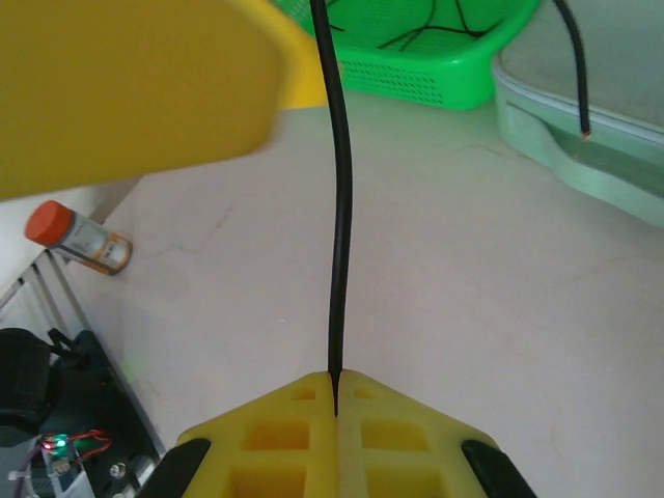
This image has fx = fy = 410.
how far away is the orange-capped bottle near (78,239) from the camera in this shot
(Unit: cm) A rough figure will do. The orange-capped bottle near (78,239) is at a depth of 47 cm.
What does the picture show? A yellow gripper holds a black cable above a pale surface, with a green basket, a pale green container and a small orange-capped bottle around it.
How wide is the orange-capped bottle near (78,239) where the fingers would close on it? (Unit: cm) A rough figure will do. The real-world width of the orange-capped bottle near (78,239) is close to 5 cm.
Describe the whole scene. Yellow gripper fingers at the bottom hold a black cable that runs up past a pale work surface. A bright green basket with dark strands inside and a pale green container sit at the top, and a large yellow object fills the upper left. On the left are a small bottle with an orange cap and some dark equipment with red wires and small lights.
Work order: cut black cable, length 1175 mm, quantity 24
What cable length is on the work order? The work order gives a cable length of 1175 mm.
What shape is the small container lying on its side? Roughly cylindrical
